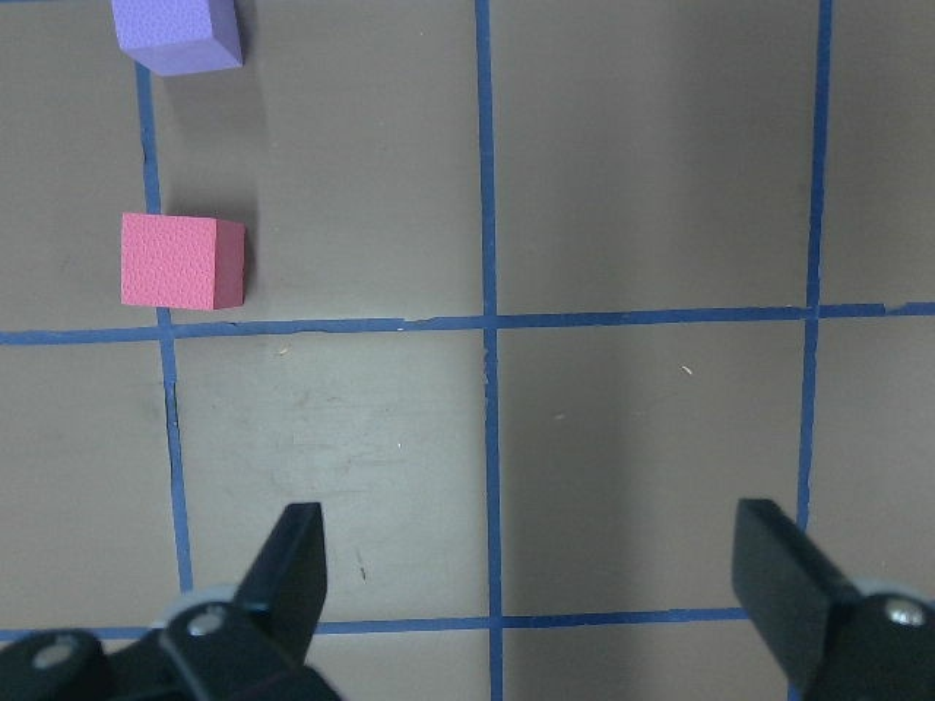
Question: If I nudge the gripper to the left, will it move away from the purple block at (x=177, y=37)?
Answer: no

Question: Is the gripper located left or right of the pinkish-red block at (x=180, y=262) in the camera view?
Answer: right

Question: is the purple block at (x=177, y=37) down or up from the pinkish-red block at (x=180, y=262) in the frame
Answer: up

